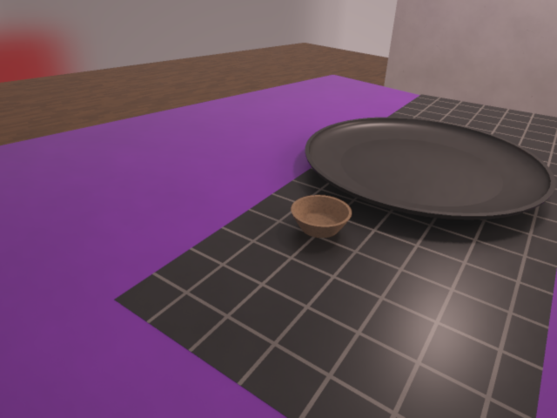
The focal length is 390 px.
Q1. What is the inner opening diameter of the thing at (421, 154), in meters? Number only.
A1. 0.25

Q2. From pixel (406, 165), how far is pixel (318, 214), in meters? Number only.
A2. 0.15

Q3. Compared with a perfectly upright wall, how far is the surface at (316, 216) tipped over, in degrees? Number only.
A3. 88

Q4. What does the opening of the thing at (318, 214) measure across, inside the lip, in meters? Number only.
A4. 0.05

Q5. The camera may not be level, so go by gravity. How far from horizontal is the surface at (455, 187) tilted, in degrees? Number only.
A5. 0

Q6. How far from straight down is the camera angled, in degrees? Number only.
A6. 59

